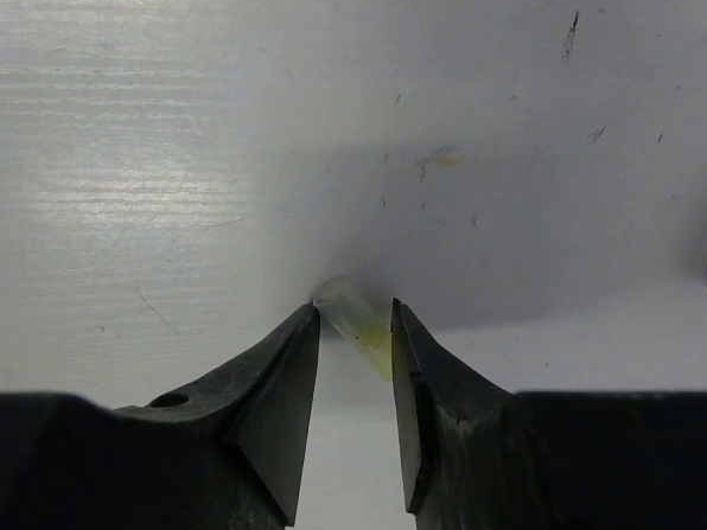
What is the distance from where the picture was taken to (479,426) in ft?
0.14

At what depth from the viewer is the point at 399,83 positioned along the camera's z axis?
0.12m

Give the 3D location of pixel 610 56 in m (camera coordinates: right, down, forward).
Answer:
(0.068, -0.055, 0.119)

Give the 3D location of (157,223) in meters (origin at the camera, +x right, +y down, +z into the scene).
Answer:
(-0.055, -0.012, 0.133)

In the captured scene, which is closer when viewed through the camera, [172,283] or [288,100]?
[288,100]

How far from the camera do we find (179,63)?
4.45 inches

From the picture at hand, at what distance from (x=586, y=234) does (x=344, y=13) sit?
0.320 ft

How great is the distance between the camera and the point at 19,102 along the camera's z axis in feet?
0.38

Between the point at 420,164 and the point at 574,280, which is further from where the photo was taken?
the point at 574,280

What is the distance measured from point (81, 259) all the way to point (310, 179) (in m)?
0.07

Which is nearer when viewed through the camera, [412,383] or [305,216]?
[412,383]

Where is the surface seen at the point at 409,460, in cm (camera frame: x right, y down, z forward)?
(1.1, 3.7, 8.9)

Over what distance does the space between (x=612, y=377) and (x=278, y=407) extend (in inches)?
5.61

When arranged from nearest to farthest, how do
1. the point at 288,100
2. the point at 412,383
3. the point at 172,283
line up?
the point at 412,383 < the point at 288,100 < the point at 172,283

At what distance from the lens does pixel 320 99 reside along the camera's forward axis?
0.392ft

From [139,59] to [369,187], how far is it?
0.215ft

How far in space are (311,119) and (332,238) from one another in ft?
0.12

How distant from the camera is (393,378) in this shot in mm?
158

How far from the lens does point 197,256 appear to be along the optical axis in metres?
0.14

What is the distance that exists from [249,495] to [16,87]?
109 millimetres

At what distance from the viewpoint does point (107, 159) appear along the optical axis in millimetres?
123

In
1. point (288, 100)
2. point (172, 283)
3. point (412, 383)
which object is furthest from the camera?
point (172, 283)

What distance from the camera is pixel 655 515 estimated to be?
2.8 cm
